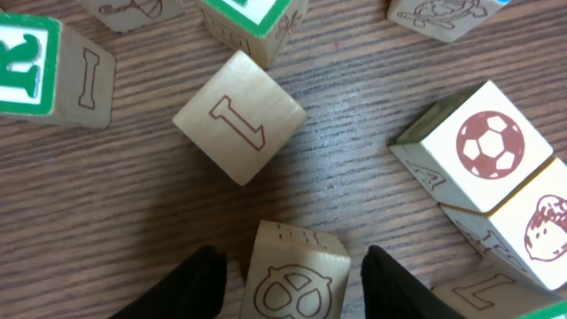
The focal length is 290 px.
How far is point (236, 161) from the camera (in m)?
0.09
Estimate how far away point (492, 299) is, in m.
0.10
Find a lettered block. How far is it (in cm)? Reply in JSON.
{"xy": [471, 149], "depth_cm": 8.8}
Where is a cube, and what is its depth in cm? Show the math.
Pixel: (299, 262)
Endpoints: (249, 268), (345, 288)
Span in the image = √((345 - 249)² + (288 - 268)²) = 98 px
Actual span ≈ 2.9 cm
Depth = focal length · actual span / span in the image = 290 · 2.9 / 98 = 8.6 cm
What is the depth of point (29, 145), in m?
0.12
